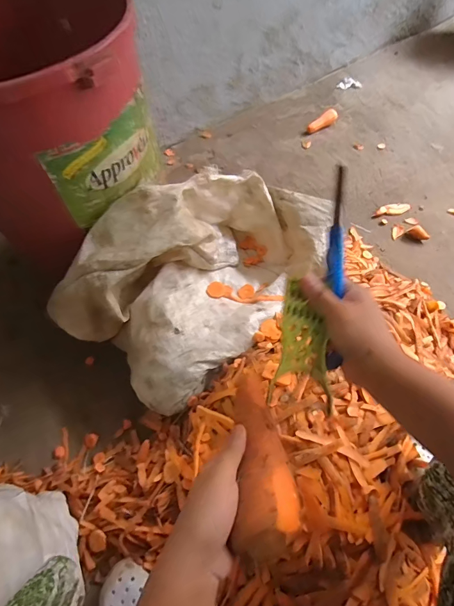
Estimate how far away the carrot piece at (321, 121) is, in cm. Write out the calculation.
Opposite edges: (307, 134), (336, 110)
Actual size ≈ 13.3 cm
Size in the image = √((336 - 307)² + (134 - 110)²) = 38 px
Focal length ≈ 370 px
Distance from the camera = focal length · actual size / size in the image = 370 · 13.3 / 38 = 129.5 cm
